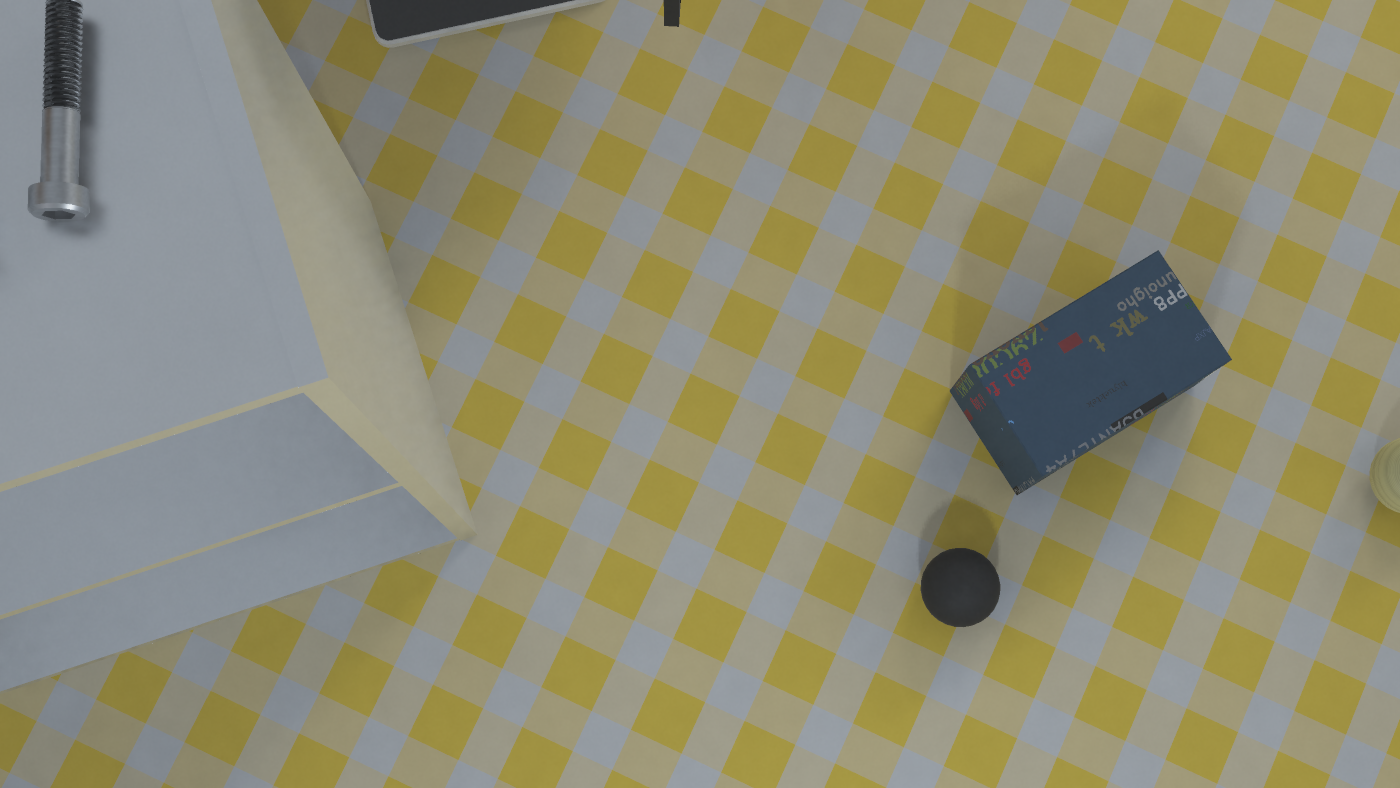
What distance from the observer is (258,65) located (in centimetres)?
70.4

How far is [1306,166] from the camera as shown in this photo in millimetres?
1088

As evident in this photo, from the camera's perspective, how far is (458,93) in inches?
42.95

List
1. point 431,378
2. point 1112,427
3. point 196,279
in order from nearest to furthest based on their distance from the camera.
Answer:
1. point 196,279
2. point 1112,427
3. point 431,378

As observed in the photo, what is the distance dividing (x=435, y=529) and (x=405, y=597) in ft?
0.14

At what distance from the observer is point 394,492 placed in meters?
1.04

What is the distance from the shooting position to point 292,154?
721 mm

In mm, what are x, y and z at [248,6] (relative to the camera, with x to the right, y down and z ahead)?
(-178, -153, 742)

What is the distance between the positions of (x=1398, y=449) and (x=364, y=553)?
0.57m

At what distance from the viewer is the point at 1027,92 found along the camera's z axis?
43.10 inches

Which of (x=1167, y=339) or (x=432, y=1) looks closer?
(x=1167, y=339)

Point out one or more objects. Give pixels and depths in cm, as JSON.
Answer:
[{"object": "ball", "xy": [960, 587], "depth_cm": 99.9}, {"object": "bolt", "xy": [61, 118], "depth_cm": 59.9}]

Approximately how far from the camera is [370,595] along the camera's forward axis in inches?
40.82

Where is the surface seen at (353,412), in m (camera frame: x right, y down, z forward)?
(-0.121, 0.006, 0.657)

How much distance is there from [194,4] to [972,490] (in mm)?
566

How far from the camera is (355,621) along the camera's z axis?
1.03m

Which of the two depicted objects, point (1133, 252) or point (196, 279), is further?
point (1133, 252)

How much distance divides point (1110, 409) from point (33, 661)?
1.944ft
